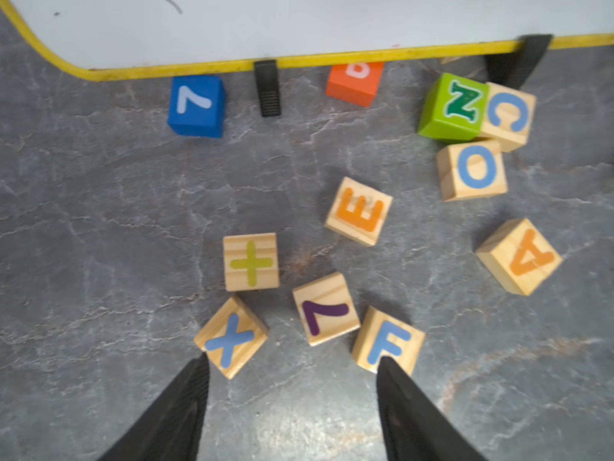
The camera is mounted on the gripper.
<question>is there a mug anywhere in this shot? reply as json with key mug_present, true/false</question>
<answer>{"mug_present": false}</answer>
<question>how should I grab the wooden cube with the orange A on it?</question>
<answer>Turn the gripper to line up with two opposite side faces of the cube, then close gently so it doesn't twist.</answer>
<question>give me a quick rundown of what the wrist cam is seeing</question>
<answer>Small cubes marked with letters and symbols are scattered over a dark grey, marbled surface. Most are plain wood, with a few painted ones near the top. A white board with a yellow edge and black clips runs along the top, and two dark gripper fingers reach in from the bottom.</answer>
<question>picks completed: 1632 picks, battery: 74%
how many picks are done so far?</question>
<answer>1632 picks have been completed so far.</answer>
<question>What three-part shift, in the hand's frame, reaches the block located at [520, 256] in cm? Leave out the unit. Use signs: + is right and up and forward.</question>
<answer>+13.3, +0.8, +6.1</answer>
